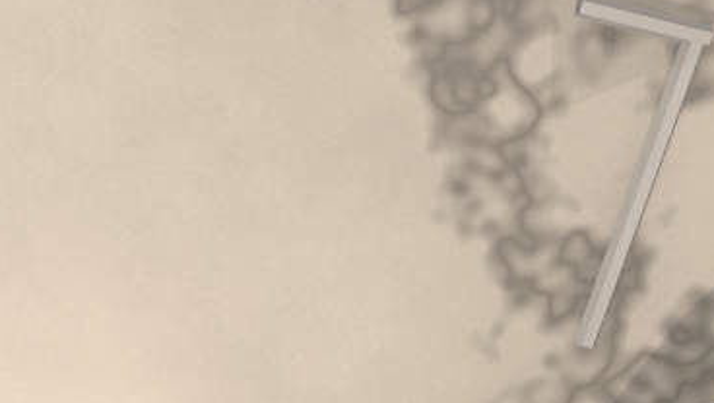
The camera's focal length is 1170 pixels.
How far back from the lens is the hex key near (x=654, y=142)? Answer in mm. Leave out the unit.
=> 184
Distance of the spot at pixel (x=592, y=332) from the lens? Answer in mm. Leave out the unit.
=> 194
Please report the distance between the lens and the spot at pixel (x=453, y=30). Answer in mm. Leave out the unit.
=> 180
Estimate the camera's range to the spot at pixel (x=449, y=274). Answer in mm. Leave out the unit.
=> 193
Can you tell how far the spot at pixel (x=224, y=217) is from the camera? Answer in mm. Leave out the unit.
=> 189
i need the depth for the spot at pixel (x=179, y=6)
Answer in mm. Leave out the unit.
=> 178
